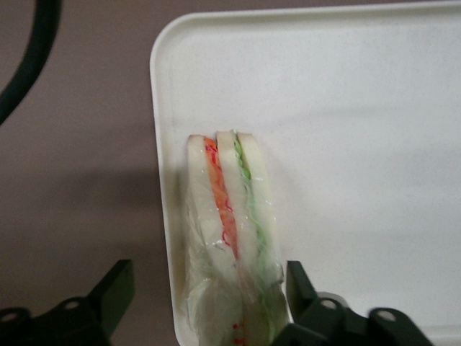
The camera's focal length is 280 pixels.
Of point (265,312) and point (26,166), point (26,166) is lower.
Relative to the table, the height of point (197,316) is three inches.
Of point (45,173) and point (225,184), point (225,184) is higher.
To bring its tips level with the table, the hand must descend two inches.
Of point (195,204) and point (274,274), point (195,204) is lower.
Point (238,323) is four inches above the table.
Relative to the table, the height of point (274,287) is three inches.
